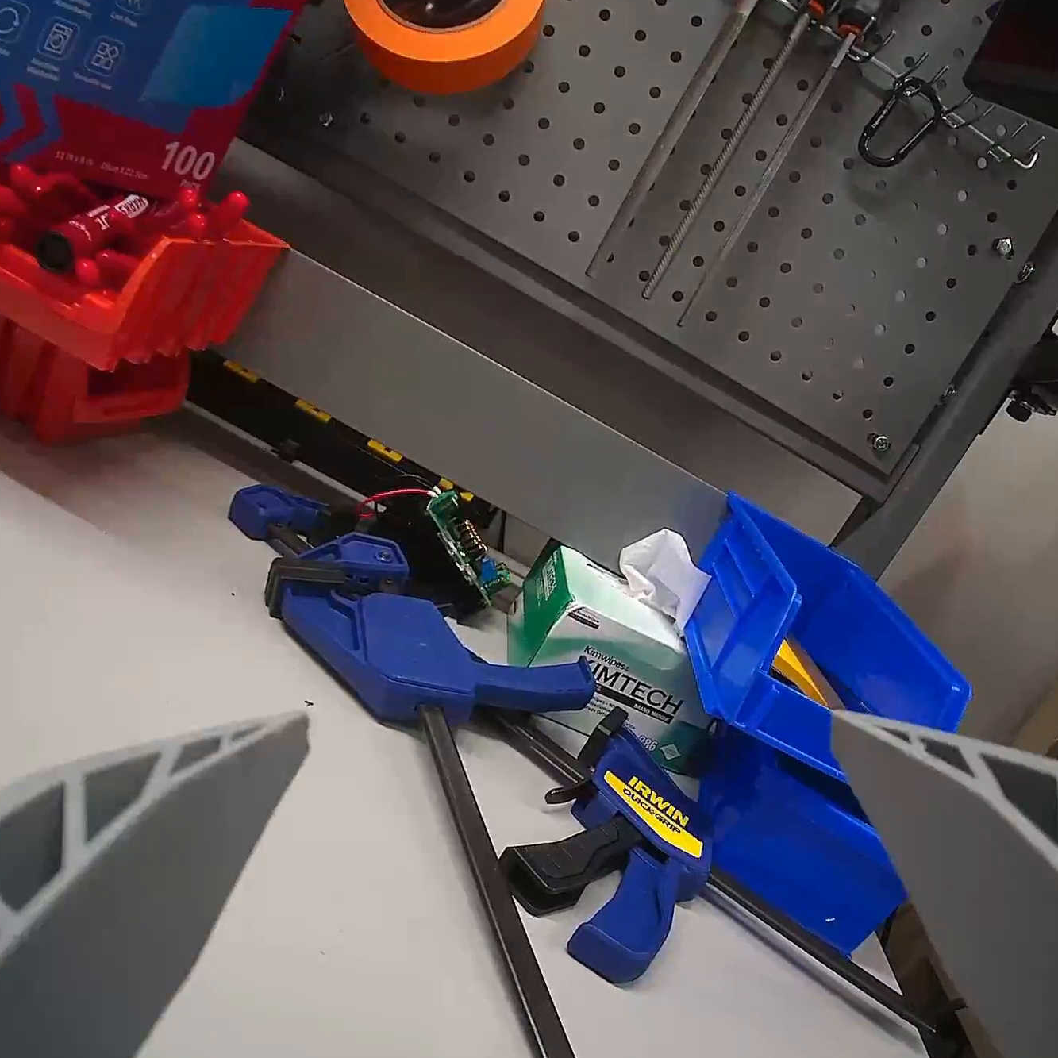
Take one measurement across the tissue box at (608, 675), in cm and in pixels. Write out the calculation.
Physical size ≈ 8.4 cm
Opposite edges: (576, 730), (649, 607)
Size in pixels = √((649 - 576)² + (730 - 607)²) = 143 px
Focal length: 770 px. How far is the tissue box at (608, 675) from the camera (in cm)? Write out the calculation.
Distance from the camera = focal length · physical size / size in pixels = 770 · 8.4 / 143 = 45.2 cm
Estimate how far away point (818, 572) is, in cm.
50.9
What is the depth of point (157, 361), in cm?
45.9
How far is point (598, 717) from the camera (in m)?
0.446
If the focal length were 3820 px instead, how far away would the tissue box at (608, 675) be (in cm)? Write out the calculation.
Distance from the camera = focal length · physical size / size in pixels = 3820 · 8.4 / 143 = 224.4 cm
